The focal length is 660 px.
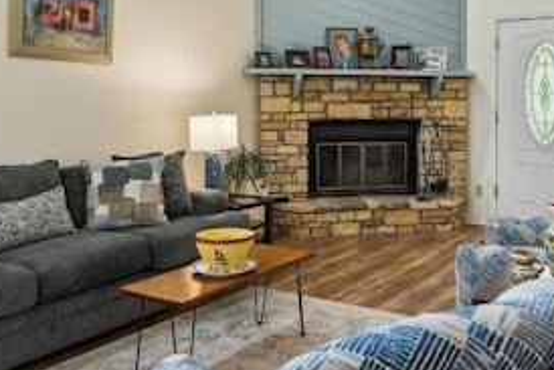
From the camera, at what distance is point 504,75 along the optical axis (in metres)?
6.19

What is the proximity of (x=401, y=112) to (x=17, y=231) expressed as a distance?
383 cm

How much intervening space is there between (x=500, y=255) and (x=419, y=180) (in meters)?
3.67

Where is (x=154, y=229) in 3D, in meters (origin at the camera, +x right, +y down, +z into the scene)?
(-0.69, 0.24, 3.94)

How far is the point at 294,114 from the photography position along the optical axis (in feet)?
20.1

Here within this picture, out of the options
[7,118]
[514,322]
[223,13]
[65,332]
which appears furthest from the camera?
[223,13]

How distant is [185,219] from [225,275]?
3.87ft

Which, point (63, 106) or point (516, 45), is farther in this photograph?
point (516, 45)

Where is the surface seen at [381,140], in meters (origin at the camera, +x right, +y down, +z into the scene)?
(1.03, -0.45, 6.42)

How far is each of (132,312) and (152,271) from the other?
0.23 meters

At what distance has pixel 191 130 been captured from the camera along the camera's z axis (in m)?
4.98

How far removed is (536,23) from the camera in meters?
5.93

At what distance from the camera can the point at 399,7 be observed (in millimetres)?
6354

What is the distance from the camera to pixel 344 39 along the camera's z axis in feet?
20.4

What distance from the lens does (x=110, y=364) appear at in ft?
10.6

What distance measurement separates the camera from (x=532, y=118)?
609 centimetres

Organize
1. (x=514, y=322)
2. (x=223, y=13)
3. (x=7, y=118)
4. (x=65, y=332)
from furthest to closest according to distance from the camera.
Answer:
(x=223, y=13)
(x=7, y=118)
(x=65, y=332)
(x=514, y=322)

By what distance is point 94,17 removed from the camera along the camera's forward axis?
457 centimetres

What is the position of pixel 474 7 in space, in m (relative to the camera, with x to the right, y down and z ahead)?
(1.96, -1.77, 6.28)

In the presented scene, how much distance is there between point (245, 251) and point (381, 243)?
9.22ft

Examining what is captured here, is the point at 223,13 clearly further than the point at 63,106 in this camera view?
Yes

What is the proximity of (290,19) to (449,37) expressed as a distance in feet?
5.33

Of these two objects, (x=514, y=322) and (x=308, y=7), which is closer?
(x=514, y=322)
